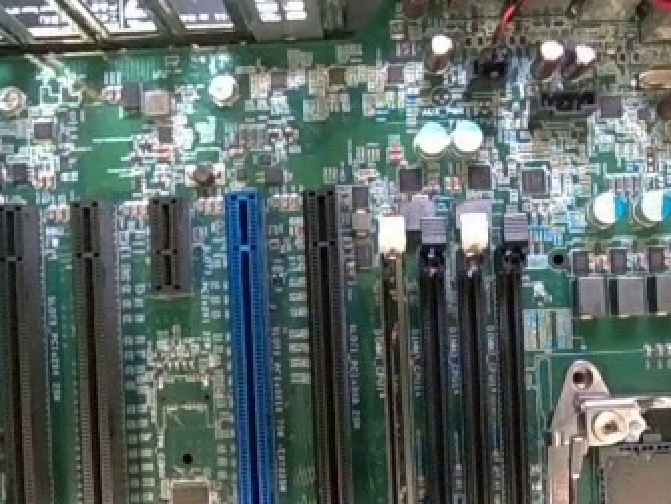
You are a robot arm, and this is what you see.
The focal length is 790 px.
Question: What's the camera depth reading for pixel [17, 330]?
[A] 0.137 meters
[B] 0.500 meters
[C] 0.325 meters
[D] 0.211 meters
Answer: [D]

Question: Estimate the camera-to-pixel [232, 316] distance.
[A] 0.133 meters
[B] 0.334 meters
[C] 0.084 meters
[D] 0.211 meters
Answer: [D]

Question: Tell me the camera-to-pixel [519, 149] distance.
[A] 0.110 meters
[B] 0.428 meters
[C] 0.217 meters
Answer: [C]

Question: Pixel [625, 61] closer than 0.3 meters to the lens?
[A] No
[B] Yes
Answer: [B]

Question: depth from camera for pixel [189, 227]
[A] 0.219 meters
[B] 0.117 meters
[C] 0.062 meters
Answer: [A]

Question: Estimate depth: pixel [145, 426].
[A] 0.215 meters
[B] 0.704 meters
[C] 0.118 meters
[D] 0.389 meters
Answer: [A]

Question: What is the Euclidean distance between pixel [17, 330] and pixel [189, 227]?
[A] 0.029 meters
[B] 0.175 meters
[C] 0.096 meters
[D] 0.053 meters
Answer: [D]

